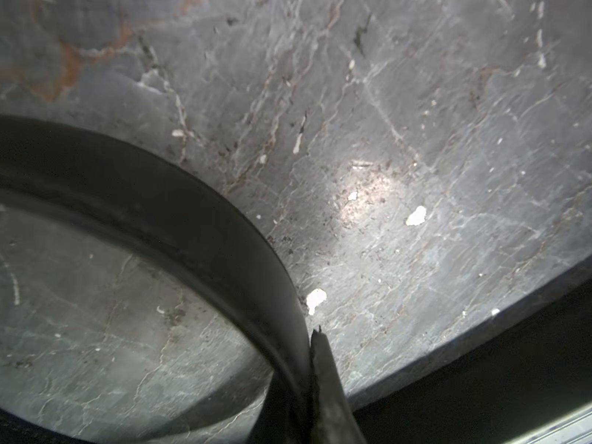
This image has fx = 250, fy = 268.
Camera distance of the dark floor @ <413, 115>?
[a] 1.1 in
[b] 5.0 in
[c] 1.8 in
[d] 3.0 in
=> [d] 3.0 in
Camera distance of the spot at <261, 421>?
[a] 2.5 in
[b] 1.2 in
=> [a] 2.5 in
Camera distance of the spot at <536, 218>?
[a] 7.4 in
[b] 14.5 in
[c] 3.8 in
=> [c] 3.8 in
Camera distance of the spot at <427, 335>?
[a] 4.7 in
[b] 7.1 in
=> [a] 4.7 in
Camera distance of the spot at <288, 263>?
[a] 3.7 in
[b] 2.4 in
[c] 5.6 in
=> [a] 3.7 in
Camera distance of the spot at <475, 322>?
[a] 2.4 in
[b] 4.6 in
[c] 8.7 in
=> [b] 4.6 in
